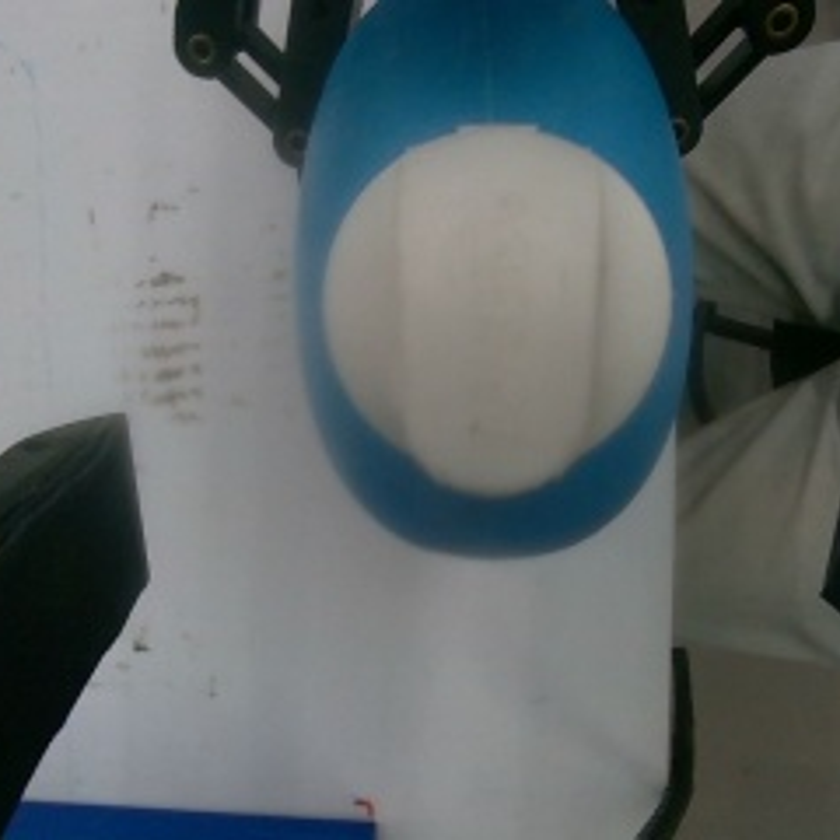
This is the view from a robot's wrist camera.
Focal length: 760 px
[INFO] width of the white cap in scene: 33 mm
[INFO] depth of the white cap: 71 mm
